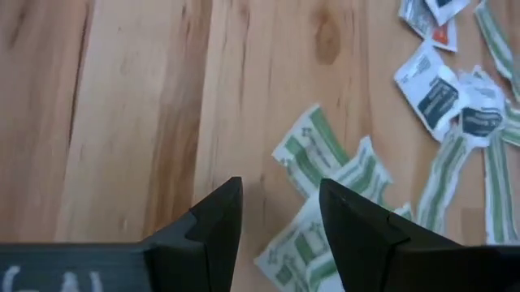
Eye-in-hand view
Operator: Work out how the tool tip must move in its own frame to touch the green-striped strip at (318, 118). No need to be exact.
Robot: 17 mm right / 25 mm up / 28 mm forward
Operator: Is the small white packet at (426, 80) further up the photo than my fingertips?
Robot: yep
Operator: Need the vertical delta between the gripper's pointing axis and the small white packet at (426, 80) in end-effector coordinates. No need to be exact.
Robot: 39 mm up
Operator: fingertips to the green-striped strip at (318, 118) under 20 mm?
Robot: nope
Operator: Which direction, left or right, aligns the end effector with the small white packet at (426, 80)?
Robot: right
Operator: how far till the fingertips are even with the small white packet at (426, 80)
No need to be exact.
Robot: 81 mm
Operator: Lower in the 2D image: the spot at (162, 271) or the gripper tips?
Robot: the spot at (162, 271)
